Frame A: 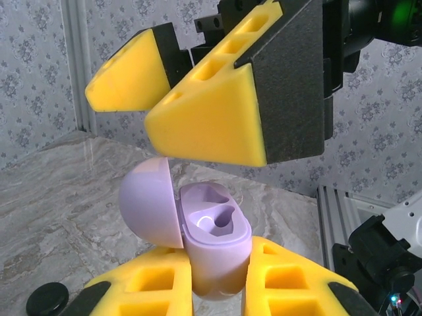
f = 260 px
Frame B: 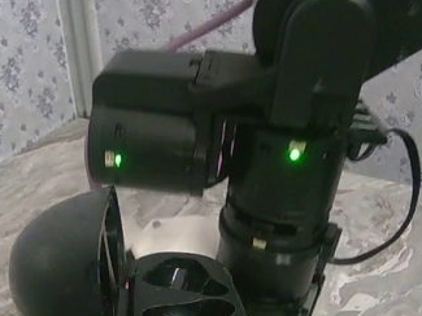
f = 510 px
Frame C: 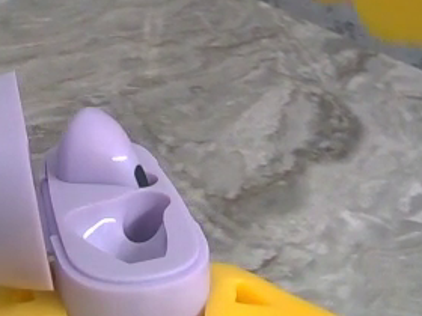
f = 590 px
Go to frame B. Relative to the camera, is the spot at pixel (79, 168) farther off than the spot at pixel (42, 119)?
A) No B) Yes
A
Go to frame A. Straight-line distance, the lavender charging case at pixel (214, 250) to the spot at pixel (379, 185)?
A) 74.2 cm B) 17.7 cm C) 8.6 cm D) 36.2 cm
A
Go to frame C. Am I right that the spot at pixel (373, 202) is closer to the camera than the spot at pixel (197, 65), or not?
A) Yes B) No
A
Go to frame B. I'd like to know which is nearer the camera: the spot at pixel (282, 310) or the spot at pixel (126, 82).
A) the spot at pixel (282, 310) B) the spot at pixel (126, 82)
B
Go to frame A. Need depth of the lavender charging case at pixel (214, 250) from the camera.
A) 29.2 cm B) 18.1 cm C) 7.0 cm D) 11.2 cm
C
